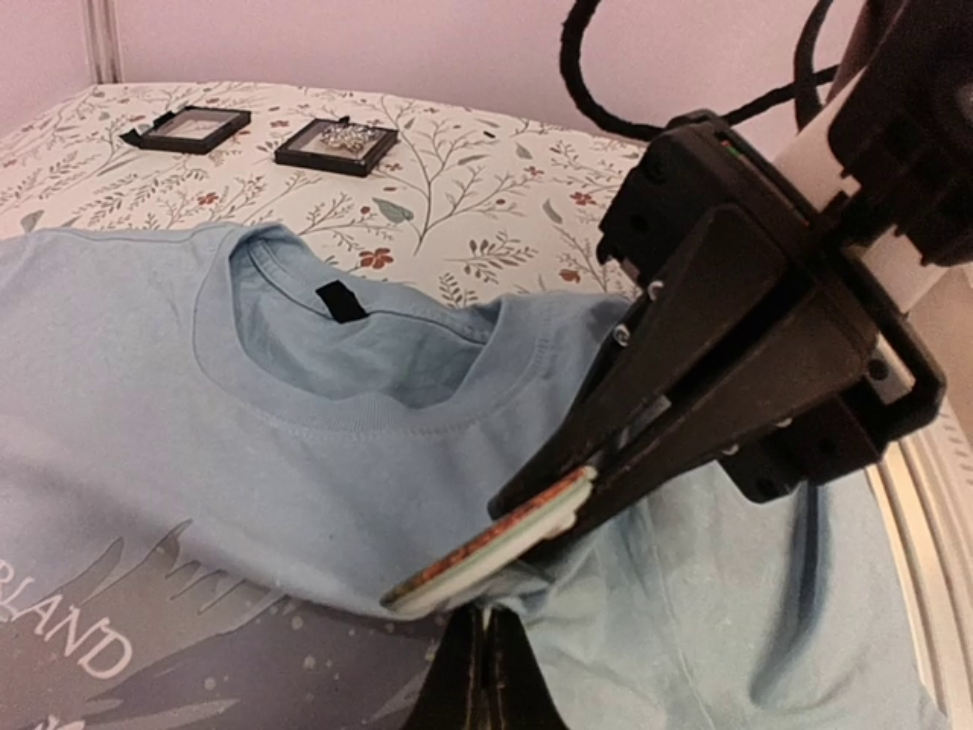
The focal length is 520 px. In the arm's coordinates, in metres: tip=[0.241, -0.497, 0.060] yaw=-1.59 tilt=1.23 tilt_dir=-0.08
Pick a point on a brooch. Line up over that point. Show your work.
Brooch: at (347, 139)
Spot straight below the gripper: (452, 667)
Error right in the picture ≈ -0.089 m
Error up in the picture ≈ 0.314 m
Picture right, in the arm's axes = (cos(yaw), sin(yaw)) = (cos(-1.59), sin(-1.59)) = (-0.019, -1.000)
Picture up, in the arm's axes = (-sin(yaw), cos(yaw)) = (1.000, -0.019)
Move = error right * picture right + error up * picture up = -0.089 * (-0.019, -1.000) + 0.314 * (1.000, -0.019) = (0.316, 0.083) m
New position = tip + move = (0.241, -0.497) + (0.316, 0.083) = (0.557, -0.414) m
Length of the move = sqrt(0.316^2 + 0.083^2) = 0.327 m
Lined up before the move (within 0.02 m)? 0.327 >= 0.02, so no
